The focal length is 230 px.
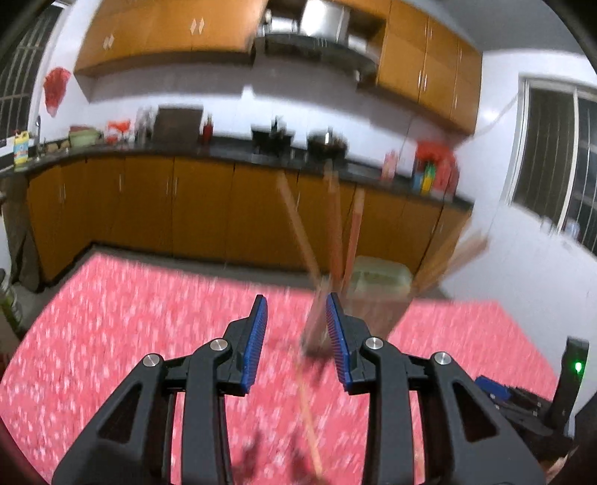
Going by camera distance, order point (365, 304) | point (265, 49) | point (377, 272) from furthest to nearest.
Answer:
point (265, 49), point (377, 272), point (365, 304)

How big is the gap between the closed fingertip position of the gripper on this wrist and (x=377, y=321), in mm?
205

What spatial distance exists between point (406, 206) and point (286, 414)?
1576 millimetres

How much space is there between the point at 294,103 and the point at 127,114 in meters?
1.485

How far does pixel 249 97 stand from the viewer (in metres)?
1.533

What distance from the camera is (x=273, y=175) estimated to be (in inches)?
50.99

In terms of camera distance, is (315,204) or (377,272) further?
(315,204)

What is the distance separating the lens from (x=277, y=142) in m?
1.400

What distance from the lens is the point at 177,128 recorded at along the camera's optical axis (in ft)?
4.882

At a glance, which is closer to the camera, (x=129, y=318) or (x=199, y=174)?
(x=129, y=318)

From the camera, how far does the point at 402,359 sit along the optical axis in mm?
66

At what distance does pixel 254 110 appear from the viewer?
62.50 inches

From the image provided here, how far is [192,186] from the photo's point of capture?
48.99 inches

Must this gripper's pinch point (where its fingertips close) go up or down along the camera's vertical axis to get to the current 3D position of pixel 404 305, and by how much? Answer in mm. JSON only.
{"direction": "down", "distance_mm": 49}

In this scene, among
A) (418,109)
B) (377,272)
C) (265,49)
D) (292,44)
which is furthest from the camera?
(418,109)

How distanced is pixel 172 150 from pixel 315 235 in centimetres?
105.6

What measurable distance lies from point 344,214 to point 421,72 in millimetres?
1343

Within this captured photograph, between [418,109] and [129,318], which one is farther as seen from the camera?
[418,109]

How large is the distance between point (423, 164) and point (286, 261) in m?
1.545

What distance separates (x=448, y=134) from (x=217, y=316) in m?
2.592

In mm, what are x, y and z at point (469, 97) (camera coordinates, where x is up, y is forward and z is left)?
(1319, 1336, -1570)

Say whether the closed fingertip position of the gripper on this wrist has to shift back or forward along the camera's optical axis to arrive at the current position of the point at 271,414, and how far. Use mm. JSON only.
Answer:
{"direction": "forward", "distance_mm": 94}

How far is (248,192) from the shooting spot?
131.7 centimetres

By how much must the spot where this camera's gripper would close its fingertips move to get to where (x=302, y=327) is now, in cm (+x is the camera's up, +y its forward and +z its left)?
(-11.2, 24.9, -0.8)

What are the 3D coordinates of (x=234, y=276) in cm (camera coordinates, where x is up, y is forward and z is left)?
(-22.4, 148.1, 42.3)

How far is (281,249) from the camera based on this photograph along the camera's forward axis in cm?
152.5

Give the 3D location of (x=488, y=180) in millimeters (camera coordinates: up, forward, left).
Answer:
(530, 1402, -1618)
